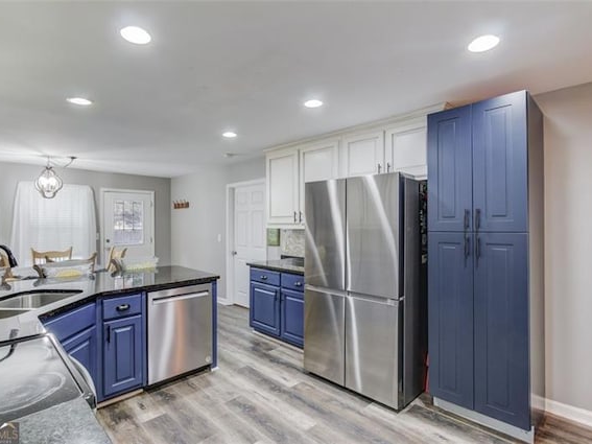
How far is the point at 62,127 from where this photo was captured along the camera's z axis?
3.28 metres

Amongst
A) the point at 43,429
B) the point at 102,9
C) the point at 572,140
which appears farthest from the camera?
the point at 572,140

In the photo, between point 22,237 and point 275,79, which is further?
point 22,237

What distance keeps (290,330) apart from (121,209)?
444cm

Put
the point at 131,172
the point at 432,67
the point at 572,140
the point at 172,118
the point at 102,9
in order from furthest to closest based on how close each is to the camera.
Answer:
1. the point at 131,172
2. the point at 172,118
3. the point at 572,140
4. the point at 432,67
5. the point at 102,9

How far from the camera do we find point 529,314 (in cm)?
214

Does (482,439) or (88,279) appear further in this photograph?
(88,279)

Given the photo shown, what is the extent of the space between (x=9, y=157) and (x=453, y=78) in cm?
571

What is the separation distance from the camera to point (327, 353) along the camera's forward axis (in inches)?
113

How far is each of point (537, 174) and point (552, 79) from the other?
0.64 metres

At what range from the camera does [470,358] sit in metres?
2.36

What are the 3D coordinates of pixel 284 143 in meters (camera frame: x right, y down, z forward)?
(-0.14, -0.96, 4.02)

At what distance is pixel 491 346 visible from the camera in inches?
89.2

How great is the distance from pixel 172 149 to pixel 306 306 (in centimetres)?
274

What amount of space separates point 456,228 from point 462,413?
134 cm

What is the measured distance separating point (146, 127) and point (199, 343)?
2.18 meters

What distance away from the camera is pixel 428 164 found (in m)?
2.59

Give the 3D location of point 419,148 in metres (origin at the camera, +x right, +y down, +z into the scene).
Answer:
(1.06, -0.63, 2.87)

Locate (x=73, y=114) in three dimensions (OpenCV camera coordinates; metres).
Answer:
(-1.97, -0.95, 2.88)

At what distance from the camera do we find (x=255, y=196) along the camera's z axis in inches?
203

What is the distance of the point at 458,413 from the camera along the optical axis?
2.44 meters

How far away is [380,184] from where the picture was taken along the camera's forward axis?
8.37 ft

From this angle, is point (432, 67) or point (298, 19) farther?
point (432, 67)
